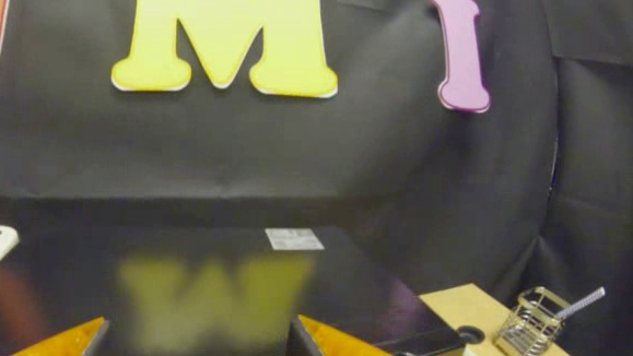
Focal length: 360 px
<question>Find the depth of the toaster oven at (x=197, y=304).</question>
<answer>Approximately 0.201 m.</answer>
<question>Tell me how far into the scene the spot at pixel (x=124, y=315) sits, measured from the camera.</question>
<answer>Approximately 0.171 m.</answer>
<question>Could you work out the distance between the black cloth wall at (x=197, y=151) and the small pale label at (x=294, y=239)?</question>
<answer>roughly 0.237 m</answer>
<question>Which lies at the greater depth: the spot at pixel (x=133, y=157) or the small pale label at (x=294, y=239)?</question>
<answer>the spot at pixel (x=133, y=157)</answer>
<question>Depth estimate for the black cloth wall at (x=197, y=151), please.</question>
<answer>Close to 0.481 m.</answer>
